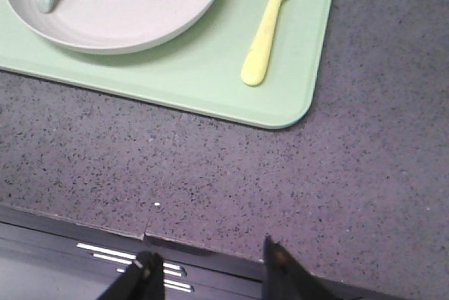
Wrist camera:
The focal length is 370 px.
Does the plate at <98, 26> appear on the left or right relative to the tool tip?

I'd say left.

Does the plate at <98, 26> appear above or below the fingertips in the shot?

The plate at <98, 26> appears above the fingertips in the shot.

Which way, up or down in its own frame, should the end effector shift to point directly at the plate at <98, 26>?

It's up.

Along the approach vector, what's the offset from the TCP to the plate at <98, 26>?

30.9 centimetres forward.

